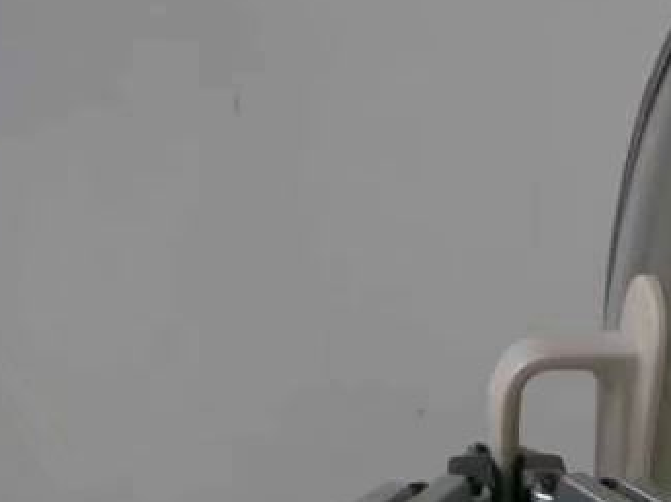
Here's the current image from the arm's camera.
which one closer to camera, the spot at (x=567, y=99) or the spot at (x=25, y=351)? Reply in plain English.
The nearer to the camera, of the spot at (x=567, y=99) and the spot at (x=25, y=351), is the spot at (x=567, y=99).
The spot at (x=146, y=351) is how far from the camera? Reply in plain English.
As far as I can tell, the spot at (x=146, y=351) is 54.2 centimeters from the camera.
Distance of the spot at (x=165, y=494) from the lens? Reply in plain English.
From the lens, the spot at (x=165, y=494) is about 54.4 centimeters away.
What distance is the spot at (x=220, y=117) from the camera at? Reply in plain English.
The image puts the spot at (x=220, y=117) at a depth of 52.7 centimeters.
depth from camera for the spot at (x=575, y=408)
Reply in plain English.
Relative to the camera, the spot at (x=575, y=408) sits at a depth of 48.1 centimeters.
Along the viewing direction, how far away is the spot at (x=81, y=378)? Reply in plain English.
The camera depth at the spot at (x=81, y=378) is 55.2 centimeters.
